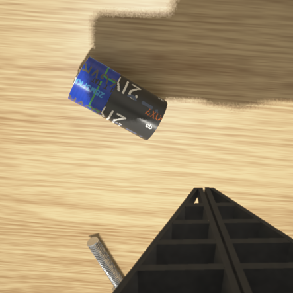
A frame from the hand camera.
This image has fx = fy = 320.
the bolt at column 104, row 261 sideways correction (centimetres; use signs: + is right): -5.6
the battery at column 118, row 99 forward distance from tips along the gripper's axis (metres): 0.064
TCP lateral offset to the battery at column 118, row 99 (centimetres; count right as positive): -3.6
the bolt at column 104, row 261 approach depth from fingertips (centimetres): 8.4
